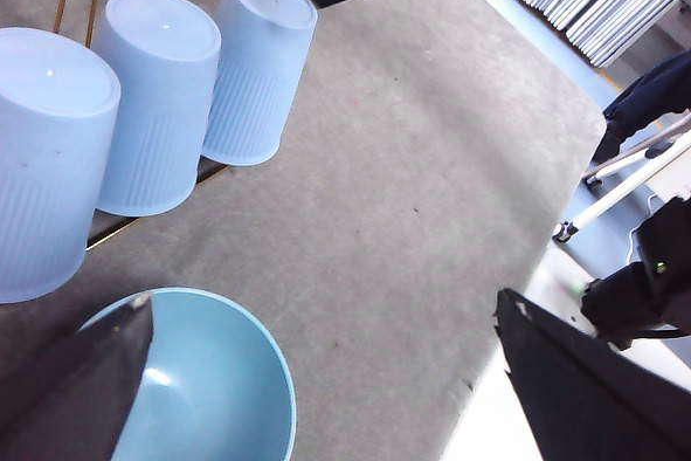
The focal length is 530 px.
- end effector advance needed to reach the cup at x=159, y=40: 0.160 metres
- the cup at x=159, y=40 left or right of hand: left
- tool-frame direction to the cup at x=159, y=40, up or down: up
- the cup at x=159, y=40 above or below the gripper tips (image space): above
